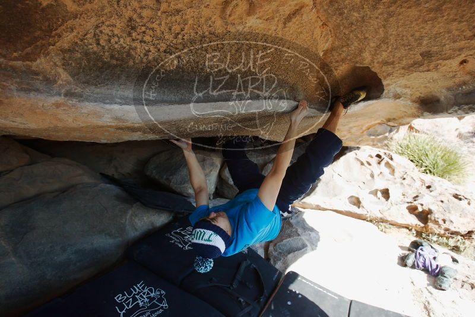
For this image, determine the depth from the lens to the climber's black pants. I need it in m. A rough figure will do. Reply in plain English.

The camera is 2.4 m from the climber's black pants.

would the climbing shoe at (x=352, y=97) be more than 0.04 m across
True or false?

true

